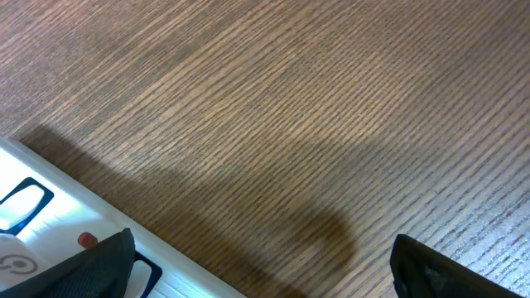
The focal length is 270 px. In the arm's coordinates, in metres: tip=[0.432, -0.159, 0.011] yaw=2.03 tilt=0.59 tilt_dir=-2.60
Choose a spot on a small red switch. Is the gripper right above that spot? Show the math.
Small red switch: at (85, 240)
Where the gripper would land: (265, 236)
Error right in the image ≈ -0.069 m
Error up in the image ≈ 0.000 m
Image right, in the arm's axes = (cos(yaw), sin(yaw)) = (cos(2.03), sin(2.03)) = (-0.443, 0.896)
Image up, in the arm's axes = (-sin(yaw), cos(yaw)) = (-0.896, -0.443)
Move = error right · image right + error up · image up = -0.069 · (-0.443, 0.896) + 0.000 · (-0.896, -0.443) = (0.031, -0.062) m
New position = tip + move = (0.432, -0.159) + (0.031, -0.062) = (0.463, -0.221) m
Distance to move = √(0.031² + (-0.062)²) = 0.069 m
Lined up (within 0.02 m)? 0.069 ≥ 0.02, so no
